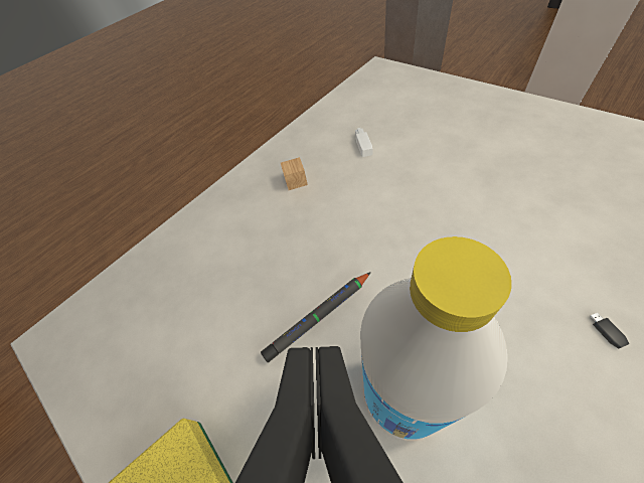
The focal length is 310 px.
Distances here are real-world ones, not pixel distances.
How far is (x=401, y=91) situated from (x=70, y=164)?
7.605 feet

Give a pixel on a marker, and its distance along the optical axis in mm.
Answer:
[313,318], 313 mm

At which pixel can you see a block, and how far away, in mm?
(294,173), 418 mm

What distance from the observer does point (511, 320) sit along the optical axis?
0.300 meters

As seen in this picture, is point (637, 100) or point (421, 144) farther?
point (637, 100)

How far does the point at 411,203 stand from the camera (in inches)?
15.68

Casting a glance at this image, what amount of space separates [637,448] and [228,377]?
333 millimetres

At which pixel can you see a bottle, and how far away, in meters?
(429,354), 0.121 meters

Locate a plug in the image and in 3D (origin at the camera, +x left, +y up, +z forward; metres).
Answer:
[609,331], at (-0.254, -0.080, 0.279)

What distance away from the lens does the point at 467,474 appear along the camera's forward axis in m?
0.239

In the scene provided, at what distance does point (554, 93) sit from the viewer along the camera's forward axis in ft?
5.508

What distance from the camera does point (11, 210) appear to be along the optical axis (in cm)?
183.7

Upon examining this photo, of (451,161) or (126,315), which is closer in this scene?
(126,315)

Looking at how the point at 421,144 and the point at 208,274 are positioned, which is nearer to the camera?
the point at 208,274

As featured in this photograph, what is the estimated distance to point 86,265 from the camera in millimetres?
1525

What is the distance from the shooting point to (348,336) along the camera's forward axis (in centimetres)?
31.1

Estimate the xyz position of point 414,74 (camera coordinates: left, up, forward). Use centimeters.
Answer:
(-16.7, 30.2, 57.1)

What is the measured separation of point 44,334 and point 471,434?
447mm

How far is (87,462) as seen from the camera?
276 millimetres

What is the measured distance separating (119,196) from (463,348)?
208.2cm

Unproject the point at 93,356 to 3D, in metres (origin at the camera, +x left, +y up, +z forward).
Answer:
(0.241, -0.122, 0.332)
